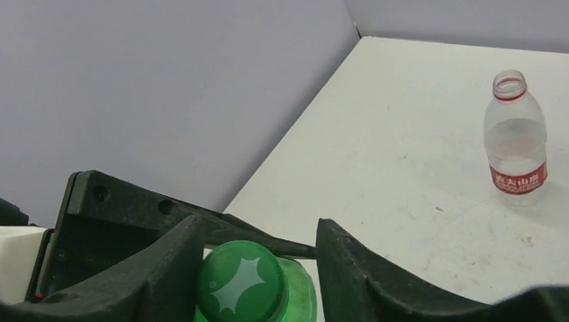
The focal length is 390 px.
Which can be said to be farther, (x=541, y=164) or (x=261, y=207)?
(x=261, y=207)

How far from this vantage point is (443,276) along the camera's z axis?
21.73 inches

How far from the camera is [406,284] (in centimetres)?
8.3

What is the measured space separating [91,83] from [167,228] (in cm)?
50.2

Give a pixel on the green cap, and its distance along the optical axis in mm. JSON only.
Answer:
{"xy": [239, 289], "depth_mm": 120}

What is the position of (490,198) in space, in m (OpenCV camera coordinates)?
(0.306, 0.056, 0.591)

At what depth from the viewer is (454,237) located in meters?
0.579

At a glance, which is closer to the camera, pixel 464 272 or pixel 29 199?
pixel 464 272

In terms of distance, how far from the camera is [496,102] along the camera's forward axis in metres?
0.442

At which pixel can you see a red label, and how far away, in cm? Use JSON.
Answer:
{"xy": [518, 179], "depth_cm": 50.4}

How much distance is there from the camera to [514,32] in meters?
0.716

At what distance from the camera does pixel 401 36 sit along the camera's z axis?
2.953ft

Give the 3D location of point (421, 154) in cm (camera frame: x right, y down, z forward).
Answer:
(23.9, -1.1, 69.4)

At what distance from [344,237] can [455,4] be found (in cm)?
76.2

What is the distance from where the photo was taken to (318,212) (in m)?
0.721

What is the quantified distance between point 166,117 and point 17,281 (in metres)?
0.560

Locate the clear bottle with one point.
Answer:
[516,131]

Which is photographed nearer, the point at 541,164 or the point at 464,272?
the point at 541,164

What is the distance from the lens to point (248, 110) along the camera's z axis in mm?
824

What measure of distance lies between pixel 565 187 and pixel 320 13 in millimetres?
580
